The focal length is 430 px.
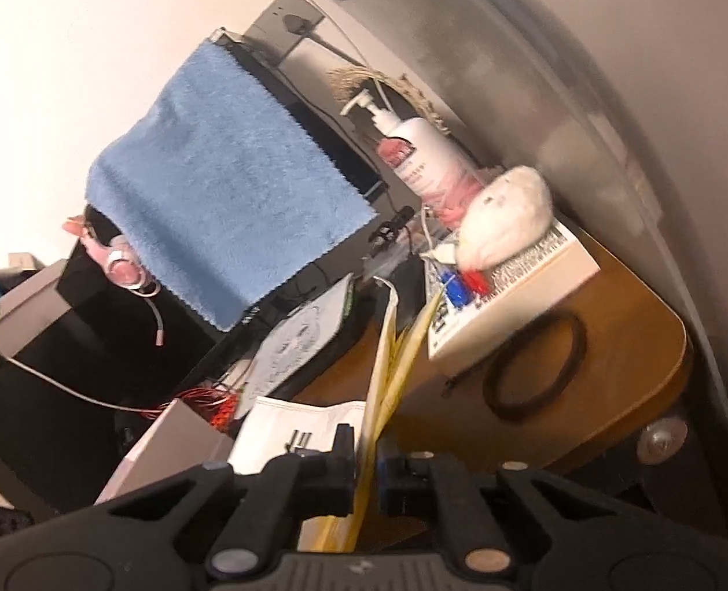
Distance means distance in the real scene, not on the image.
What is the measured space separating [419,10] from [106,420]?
80.3 cm

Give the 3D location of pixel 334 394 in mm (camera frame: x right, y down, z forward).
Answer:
(-31, 102, 433)

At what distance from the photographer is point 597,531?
0.054 meters

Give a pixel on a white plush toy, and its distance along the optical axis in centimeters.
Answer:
[505,215], 26.1 centimeters

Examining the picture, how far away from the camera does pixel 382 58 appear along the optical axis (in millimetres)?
614

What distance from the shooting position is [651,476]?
0.549 ft

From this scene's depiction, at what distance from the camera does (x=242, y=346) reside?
29.80 inches

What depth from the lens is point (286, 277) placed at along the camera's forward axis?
0.654 m

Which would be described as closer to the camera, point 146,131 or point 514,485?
point 514,485

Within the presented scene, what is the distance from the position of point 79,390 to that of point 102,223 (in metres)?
0.327

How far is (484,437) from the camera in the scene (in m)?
0.218

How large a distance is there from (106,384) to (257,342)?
0.329m

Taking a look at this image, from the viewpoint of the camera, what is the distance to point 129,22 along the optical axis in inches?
23.93

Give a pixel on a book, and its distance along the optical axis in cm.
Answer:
(517, 284), 25.4 cm

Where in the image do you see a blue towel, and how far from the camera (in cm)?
(227, 203), 61.0 cm

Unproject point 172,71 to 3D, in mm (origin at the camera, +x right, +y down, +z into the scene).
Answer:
(-346, -416, 652)

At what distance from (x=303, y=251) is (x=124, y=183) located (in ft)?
1.034

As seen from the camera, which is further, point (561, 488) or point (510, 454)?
point (510, 454)

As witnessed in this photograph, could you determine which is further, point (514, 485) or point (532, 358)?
point (532, 358)

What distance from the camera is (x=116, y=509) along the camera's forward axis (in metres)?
0.062
